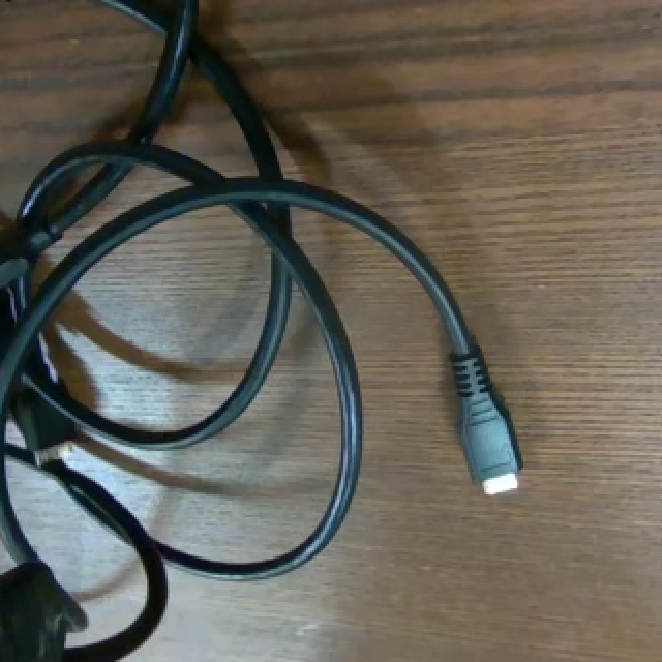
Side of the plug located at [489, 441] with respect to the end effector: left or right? right
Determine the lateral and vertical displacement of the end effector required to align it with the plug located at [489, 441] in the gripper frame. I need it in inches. 1.1 in to the right, then 0.9 in down.
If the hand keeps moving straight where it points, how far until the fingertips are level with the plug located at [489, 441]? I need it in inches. Roughly 3.5 in.
